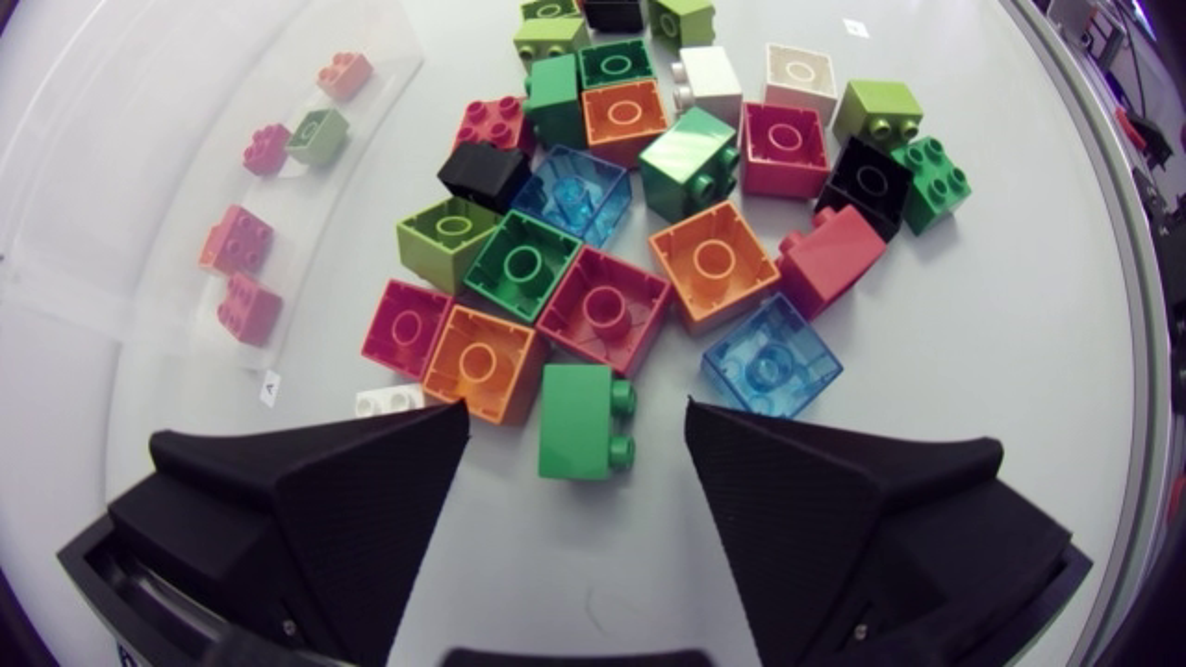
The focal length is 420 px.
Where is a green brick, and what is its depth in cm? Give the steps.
Location: (590, 399)
Edge pixels: (585, 479), (590, 366)
Apparent size = √((590 - 585)² + (479 - 366)²) = 113 px
Real size ≈ 3.1 cm
Distance from the camera = focal length × real size / apparent size = 420 × 3.1 / 113 = 11.5 cm
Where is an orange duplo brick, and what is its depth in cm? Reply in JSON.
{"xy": [718, 267], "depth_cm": 13.3}
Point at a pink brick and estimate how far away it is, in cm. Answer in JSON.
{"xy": [249, 308], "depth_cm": 15.8}
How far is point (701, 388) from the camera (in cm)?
13.4
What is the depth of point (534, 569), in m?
0.125
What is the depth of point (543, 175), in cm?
15.2
